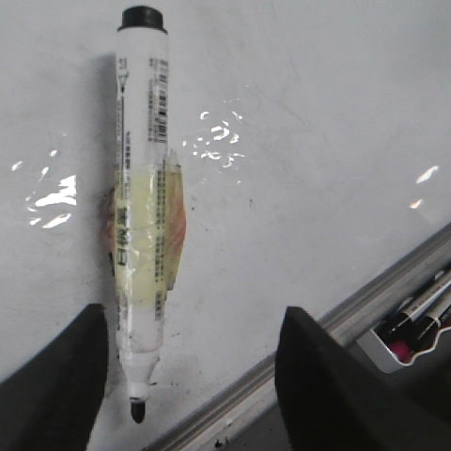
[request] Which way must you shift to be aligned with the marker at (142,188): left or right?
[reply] Left
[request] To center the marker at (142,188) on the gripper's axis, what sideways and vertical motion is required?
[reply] Left 1.6 centimetres and up 2.8 centimetres
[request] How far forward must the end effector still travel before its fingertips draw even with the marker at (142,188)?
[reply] Approx. 3.5 centimetres
